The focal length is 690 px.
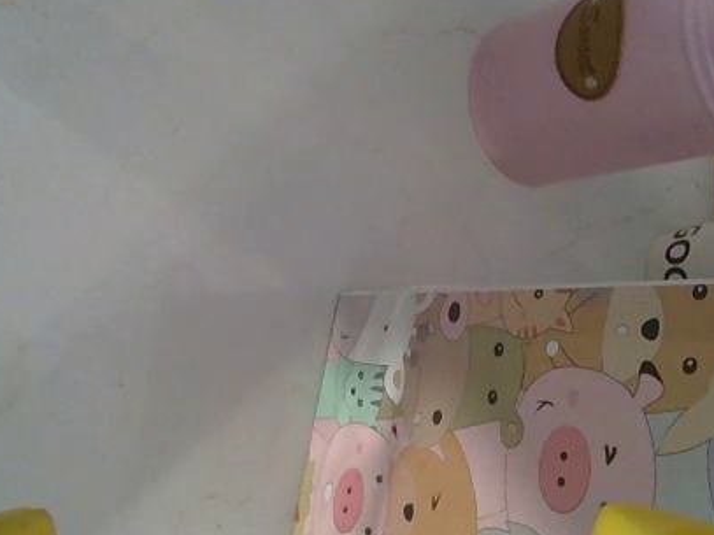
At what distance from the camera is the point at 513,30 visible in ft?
1.332

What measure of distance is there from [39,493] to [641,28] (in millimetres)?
337

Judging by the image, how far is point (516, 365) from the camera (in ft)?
0.791

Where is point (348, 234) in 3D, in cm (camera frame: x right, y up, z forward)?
(-0.5, 1.8, 36.7)

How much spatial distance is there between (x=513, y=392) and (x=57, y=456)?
186mm

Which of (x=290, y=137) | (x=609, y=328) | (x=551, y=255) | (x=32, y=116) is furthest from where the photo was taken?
(x=551, y=255)

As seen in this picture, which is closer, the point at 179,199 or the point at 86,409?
the point at 86,409

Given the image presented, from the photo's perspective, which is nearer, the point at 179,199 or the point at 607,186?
the point at 179,199

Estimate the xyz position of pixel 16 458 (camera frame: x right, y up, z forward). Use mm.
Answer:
(-138, -78, 269)

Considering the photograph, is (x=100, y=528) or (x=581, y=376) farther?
(x=100, y=528)

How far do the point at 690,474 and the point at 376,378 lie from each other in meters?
0.160

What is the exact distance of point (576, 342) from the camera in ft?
0.722

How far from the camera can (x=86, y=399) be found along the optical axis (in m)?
0.286

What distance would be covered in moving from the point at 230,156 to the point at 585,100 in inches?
7.16

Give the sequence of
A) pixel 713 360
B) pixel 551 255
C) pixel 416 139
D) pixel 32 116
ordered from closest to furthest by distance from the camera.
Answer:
1. pixel 713 360
2. pixel 32 116
3. pixel 416 139
4. pixel 551 255

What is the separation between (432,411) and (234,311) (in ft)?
0.358

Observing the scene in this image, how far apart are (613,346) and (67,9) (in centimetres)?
25.3

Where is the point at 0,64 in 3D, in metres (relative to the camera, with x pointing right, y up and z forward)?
(-0.145, 0.083, 0.273)

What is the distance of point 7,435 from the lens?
0.878ft

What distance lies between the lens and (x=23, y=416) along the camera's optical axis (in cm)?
27.1

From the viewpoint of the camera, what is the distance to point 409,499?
0.274 m

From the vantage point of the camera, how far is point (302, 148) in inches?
13.91

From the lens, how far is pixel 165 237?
31.0 cm
